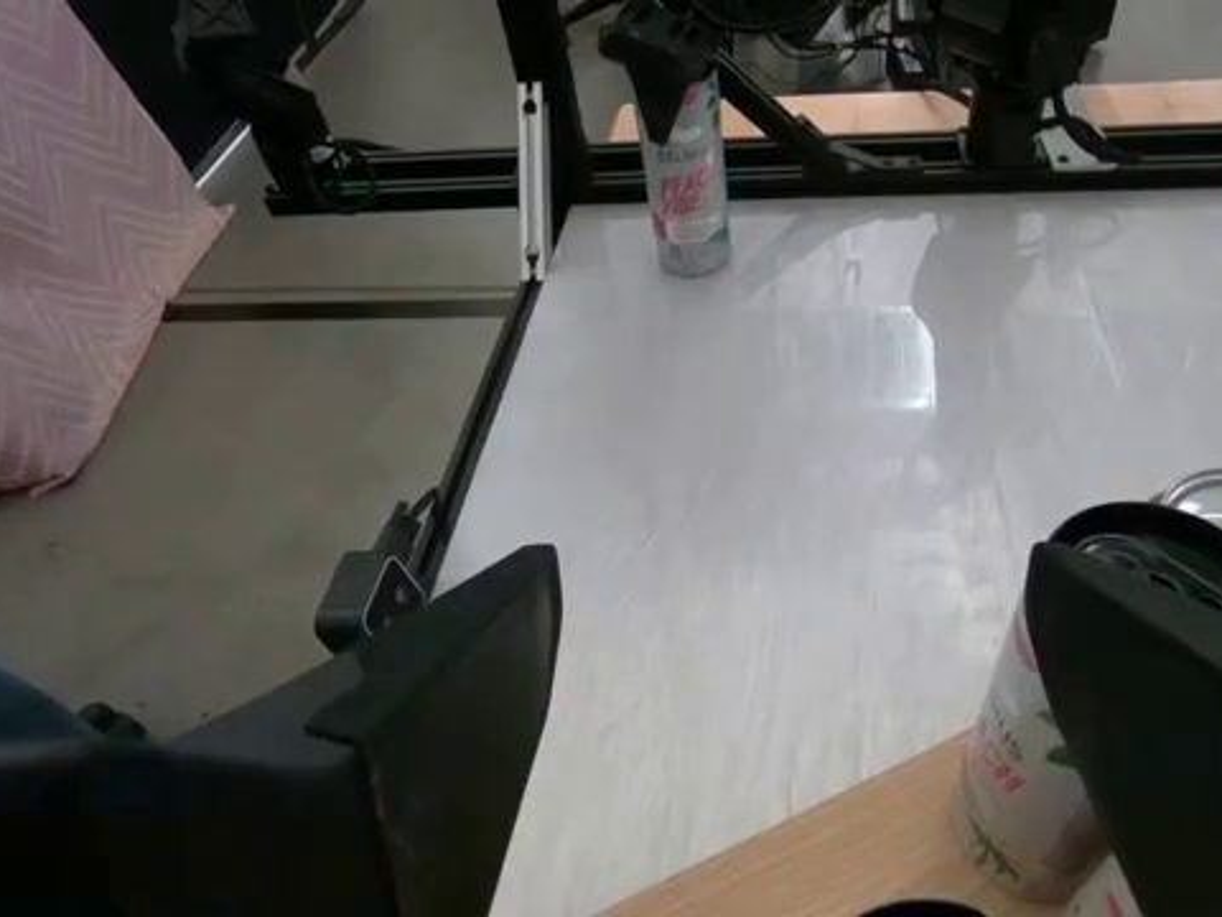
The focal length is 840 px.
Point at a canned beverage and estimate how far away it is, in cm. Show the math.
Position in the image: (683, 164)
Edge pixels: (647, 178), (723, 172)
Span in pixels = sqrt((723 - 647)**2 + (178 - 172)**2) = 76 px
Physical span ~ 5.4 cm
Depth = focal length * physical span / span in pixels = 840 * 5.4 / 76 = 59.7 cm
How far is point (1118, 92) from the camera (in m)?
0.78
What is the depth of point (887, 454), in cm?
50.0
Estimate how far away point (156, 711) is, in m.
1.37
